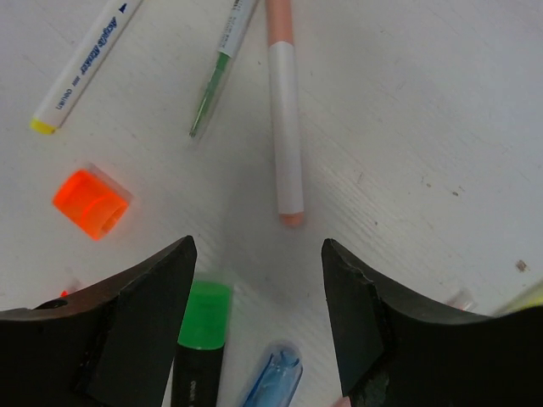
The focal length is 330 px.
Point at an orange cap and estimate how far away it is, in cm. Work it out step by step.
Position in the image: (86, 199)
Edges: (65, 182), (115, 224)
Span in pixels = sqrt((115 - 65)**2 + (224 - 182)**2) = 65 px
Real span ~ 3.3 cm
Distance = focal length * real span / span in pixels = 330 * 3.3 / 65 = 16.8 cm
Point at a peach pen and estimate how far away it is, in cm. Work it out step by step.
Position in the image: (282, 59)
Edges: (271, 113), (296, 112)
Span in pixels = sqrt((296 - 271)**2 + (113 - 112)**2) = 25 px
Real span ~ 1.3 cm
Distance = focal length * real span / span in pixels = 330 * 1.3 / 25 = 17.2 cm
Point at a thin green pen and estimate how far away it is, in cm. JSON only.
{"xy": [229, 47], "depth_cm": 16.3}
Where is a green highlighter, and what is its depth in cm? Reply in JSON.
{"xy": [202, 335], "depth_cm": 17.6}
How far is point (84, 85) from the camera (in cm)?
17.5
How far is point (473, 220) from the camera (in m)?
0.179
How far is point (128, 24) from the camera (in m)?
0.172
